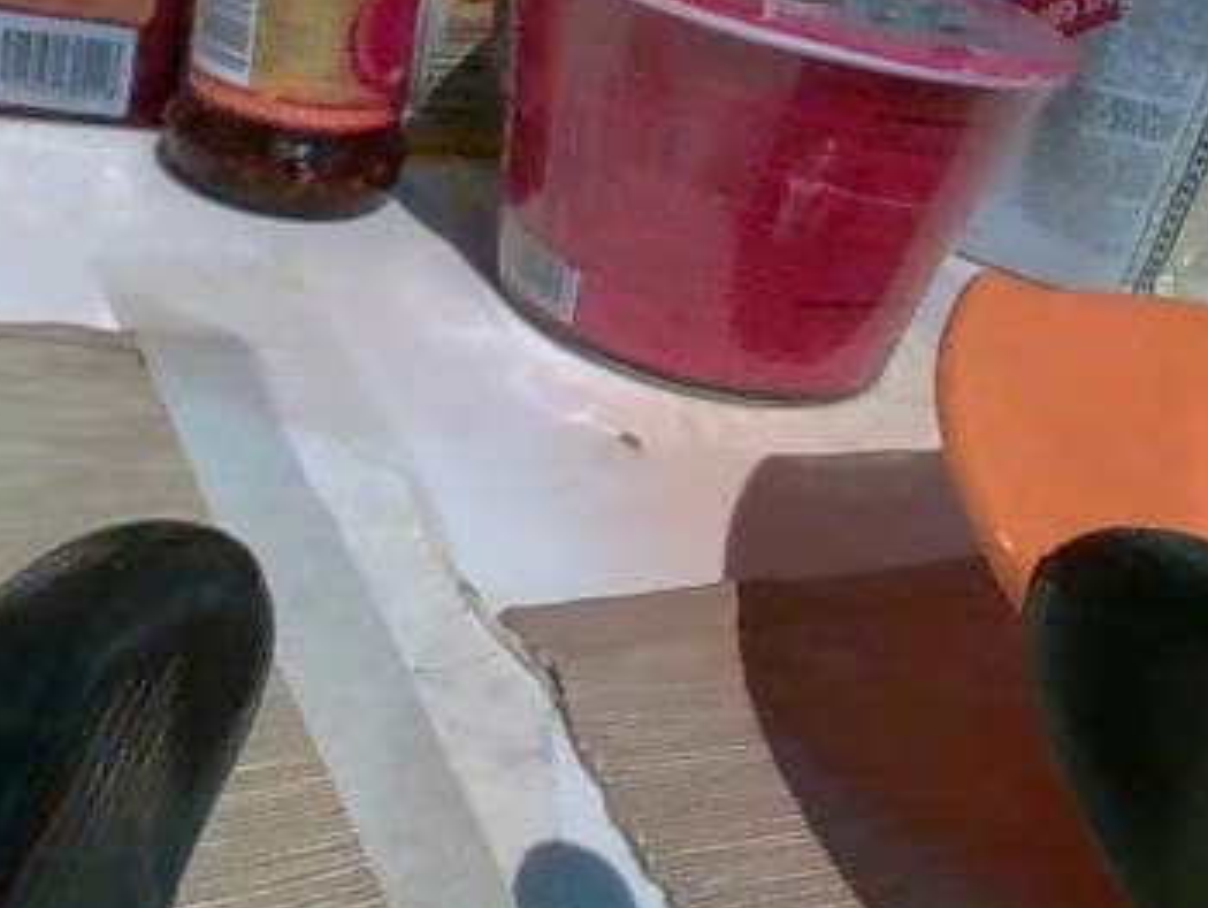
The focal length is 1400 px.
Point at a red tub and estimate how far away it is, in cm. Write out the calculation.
Location: (750, 163)
Edges: (513, 119), (966, 210)
Span in the image = sqrt((966 - 513)^2 + (210 - 119)^2) = 462 px
Real span: about 10.3 cm
Distance from the camera = focal length * real span / span in the image = 1400 * 10.3 / 462 = 31.2 cm
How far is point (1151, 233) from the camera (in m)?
0.41
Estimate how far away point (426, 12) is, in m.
0.38
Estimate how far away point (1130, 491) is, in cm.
25.3
